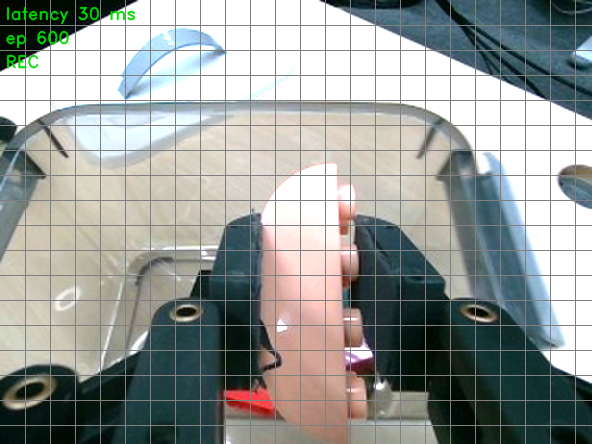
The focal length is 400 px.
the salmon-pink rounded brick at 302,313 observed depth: 8.9 cm
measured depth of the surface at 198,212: 29.2 cm
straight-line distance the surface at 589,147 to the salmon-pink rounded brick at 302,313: 40.6 cm
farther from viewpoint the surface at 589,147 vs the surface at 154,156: the surface at 589,147
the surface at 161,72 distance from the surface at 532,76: 144.6 cm
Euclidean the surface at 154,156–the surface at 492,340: 22.3 cm
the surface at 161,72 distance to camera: 42.2 cm
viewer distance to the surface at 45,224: 21.9 cm
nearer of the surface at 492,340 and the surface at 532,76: the surface at 492,340
